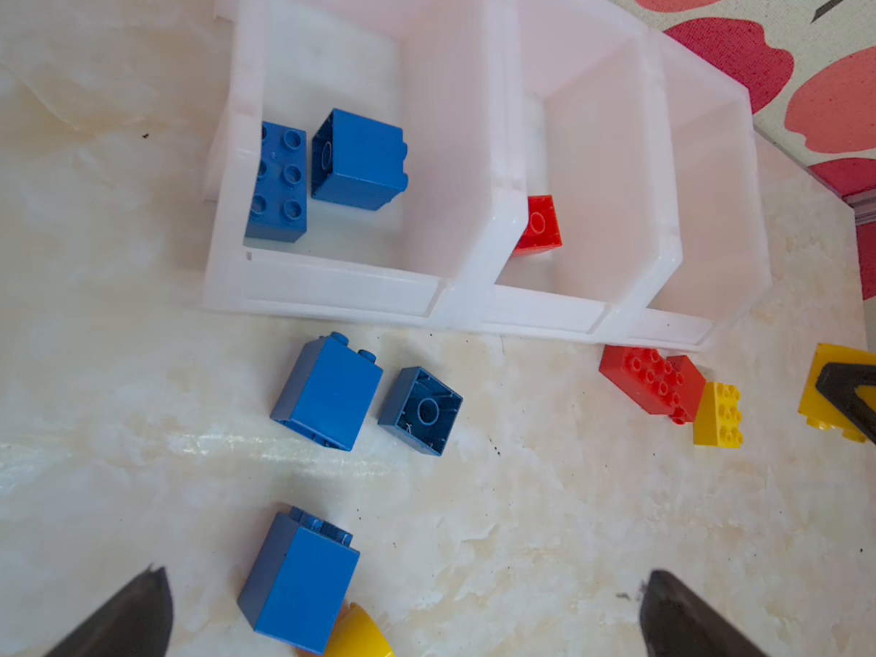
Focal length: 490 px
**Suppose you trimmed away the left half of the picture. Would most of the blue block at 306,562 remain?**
no

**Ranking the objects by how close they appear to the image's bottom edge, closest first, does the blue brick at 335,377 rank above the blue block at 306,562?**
no

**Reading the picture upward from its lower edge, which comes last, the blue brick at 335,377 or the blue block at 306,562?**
the blue brick

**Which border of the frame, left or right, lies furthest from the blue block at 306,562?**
right

